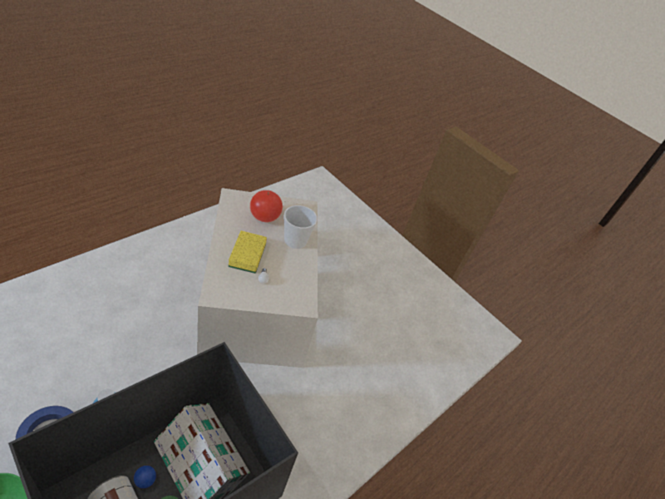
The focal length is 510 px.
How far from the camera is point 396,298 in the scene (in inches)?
57.70

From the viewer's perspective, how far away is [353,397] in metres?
1.219

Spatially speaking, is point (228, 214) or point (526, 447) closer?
point (228, 214)

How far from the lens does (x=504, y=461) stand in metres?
1.882

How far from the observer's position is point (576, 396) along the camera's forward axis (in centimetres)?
215.4

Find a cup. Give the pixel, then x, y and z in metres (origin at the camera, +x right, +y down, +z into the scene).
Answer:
(299, 219), at (-0.081, -0.072, 1.244)

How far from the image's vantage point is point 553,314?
2464mm

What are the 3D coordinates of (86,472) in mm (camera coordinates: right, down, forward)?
(-479, 434, 986)

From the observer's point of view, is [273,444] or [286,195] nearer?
[273,444]

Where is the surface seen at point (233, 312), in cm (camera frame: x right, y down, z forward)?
(-21.1, 13.4, 107.9)

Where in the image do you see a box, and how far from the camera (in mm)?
[200,455], 950 mm

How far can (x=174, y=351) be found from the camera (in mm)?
1207

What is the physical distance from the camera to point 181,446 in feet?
3.201

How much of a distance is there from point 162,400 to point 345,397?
1.404 feet

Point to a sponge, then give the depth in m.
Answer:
[247, 252], 1.156 m

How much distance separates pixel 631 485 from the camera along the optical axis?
1.918 metres

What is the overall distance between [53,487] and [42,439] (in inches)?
7.30

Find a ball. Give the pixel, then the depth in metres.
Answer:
[145,476], 0.966 metres

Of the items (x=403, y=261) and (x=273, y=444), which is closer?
(x=273, y=444)

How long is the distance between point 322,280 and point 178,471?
2.125 ft

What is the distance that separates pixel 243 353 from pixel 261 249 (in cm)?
25.2
